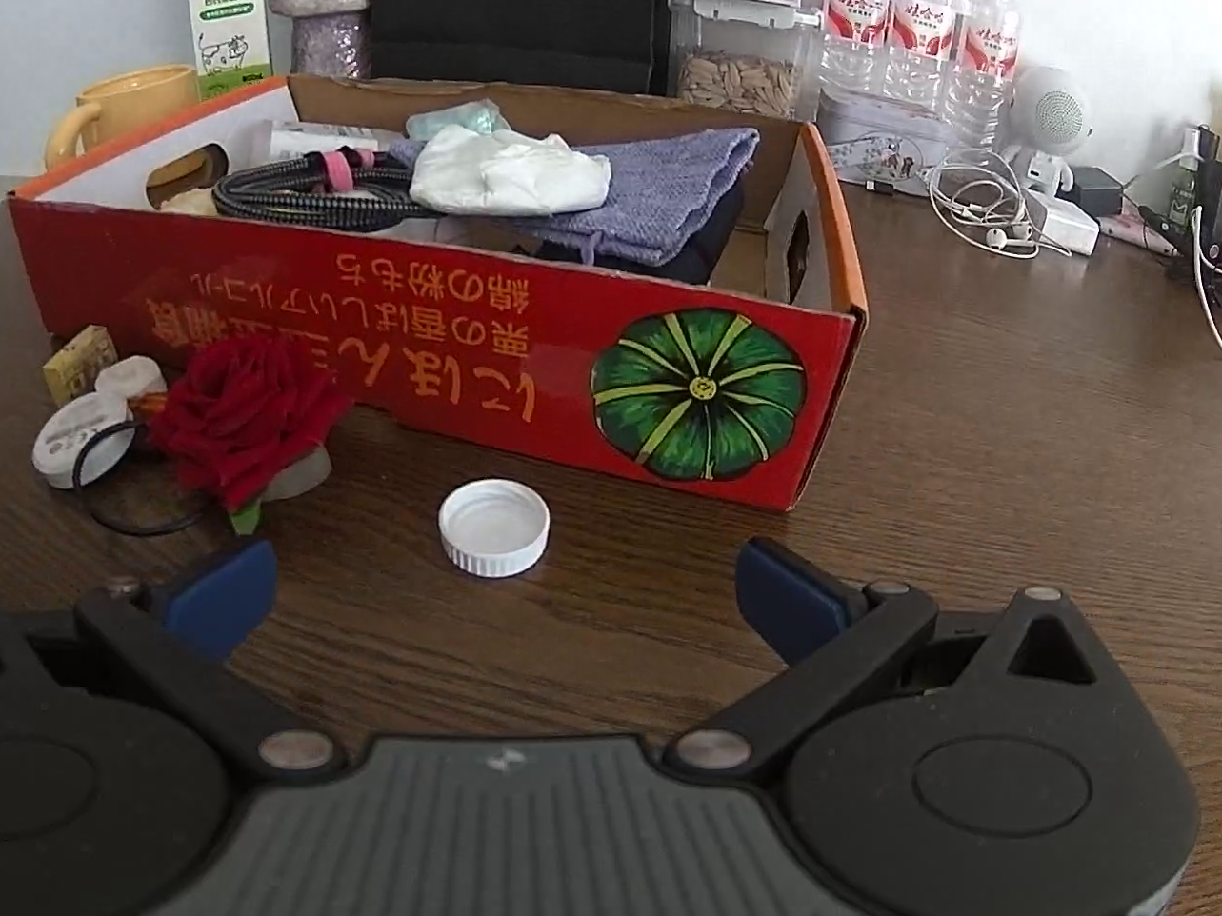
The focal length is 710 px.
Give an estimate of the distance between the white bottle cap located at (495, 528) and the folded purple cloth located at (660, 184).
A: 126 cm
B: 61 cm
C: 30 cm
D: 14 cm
D: 14 cm

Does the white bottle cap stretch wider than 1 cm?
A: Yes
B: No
A: Yes

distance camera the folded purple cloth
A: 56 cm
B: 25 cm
B: 25 cm

